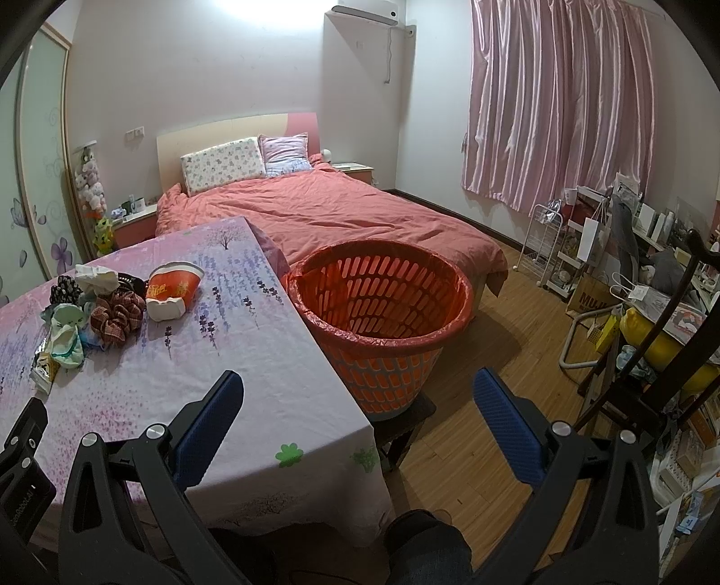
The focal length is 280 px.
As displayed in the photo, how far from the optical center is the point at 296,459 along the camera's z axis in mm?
188

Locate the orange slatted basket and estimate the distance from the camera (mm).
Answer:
(382, 310), 577 mm

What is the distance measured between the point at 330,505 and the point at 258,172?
2.241 meters

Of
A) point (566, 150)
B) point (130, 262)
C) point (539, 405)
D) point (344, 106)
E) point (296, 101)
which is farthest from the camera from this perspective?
point (344, 106)

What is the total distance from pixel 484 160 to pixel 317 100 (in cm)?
164.3

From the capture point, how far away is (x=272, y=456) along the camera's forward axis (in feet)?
0.605

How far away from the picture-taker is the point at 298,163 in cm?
213.2

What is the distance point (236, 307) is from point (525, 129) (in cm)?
240.8

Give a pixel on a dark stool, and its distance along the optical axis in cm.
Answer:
(405, 416), 47.3 cm

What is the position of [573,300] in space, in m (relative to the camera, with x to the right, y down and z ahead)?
(1.376, 0.049, 1.416)

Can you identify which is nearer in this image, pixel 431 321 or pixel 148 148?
pixel 431 321

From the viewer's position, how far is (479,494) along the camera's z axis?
66.2 cm

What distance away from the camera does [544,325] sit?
1372mm

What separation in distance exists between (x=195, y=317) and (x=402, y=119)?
323.4 cm

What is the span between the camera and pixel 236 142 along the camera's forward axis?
1836 mm

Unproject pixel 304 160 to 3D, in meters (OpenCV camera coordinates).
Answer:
(-0.485, -1.143, 2.174)

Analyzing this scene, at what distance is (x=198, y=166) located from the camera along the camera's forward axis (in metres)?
1.697

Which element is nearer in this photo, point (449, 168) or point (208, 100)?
point (208, 100)

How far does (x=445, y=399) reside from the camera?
991 millimetres

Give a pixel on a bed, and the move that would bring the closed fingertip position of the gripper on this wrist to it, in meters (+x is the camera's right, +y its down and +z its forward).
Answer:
[324,211], offset (-0.189, -0.459, 1.260)
